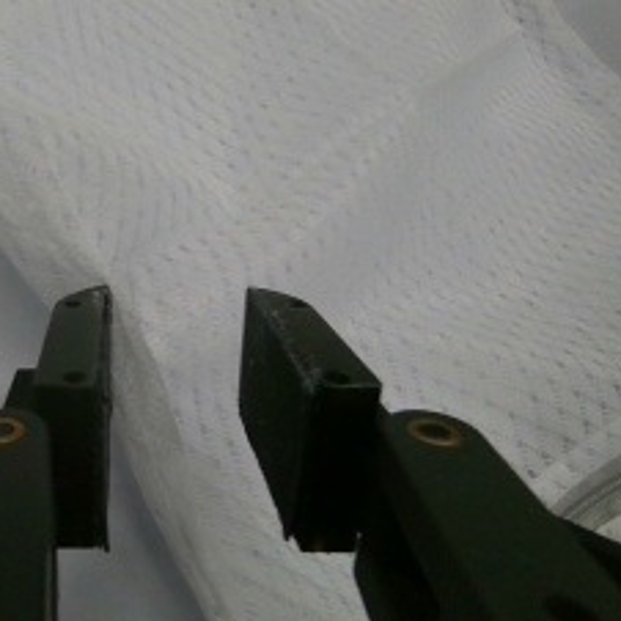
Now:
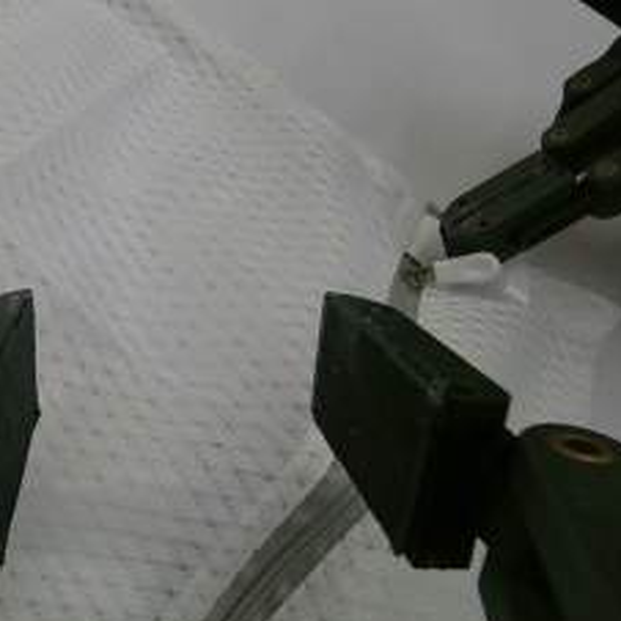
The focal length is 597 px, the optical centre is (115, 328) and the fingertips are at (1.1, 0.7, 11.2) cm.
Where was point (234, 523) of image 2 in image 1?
[574, 447]
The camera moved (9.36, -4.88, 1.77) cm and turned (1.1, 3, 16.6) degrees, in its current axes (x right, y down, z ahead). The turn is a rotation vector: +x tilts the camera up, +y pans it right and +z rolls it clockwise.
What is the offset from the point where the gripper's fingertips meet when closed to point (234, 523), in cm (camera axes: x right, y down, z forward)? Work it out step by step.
Same point in image 1: (574, 447)
Lens distortion: small
With the camera's turn undone = (574, 447) rotated by (-1.1, -3, -16.6) degrees = (543, 327)
Shift in x = 543 - 234 = 309 px
Pixels from centre = 543 - 115 = 428 px
Depth = (focal length * move right - pixels from centre * move ahead) / shift = (597 * 9.36 - 428 * 1.77) / 309 = (5587.92 - 757.56) / 309 = 4830.36 / 309 = 15.6 cm
Right of the camera = (x - centre x) * depth / focal length = (234 - 115) * 15.6 / 597 = 3.1 cm
Down from the camera = (y - centre y) * depth / focal length = (523 - 328) * 15.6 / 597 = 5.1 cm
From the fingertips = (right, down, depth) - fingertips = (3.1, 5.1, 15.6) - (1.1, 0.7, 11.2) = (2.0, 4.4, 4.4) cm
Would closing now pinch that exact spot? no
